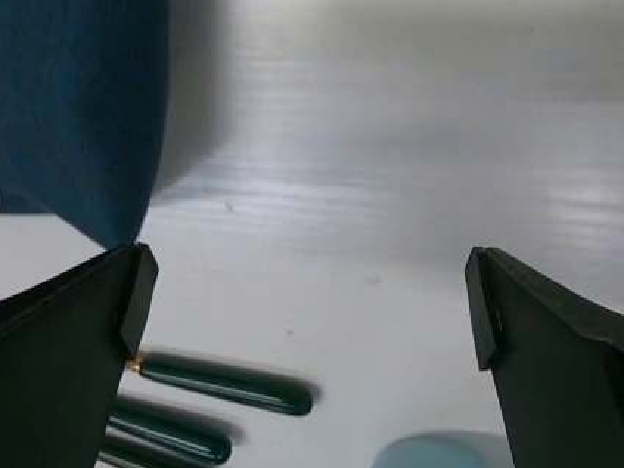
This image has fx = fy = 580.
front-most of pixel (545, 301), pixel (83, 50) = pixel (545, 301)
range to pixel (114, 343) = 0.136 m
pixel (453, 170) distance from lens = 0.200 m
camera depth of pixel (505, 225) = 0.206 m
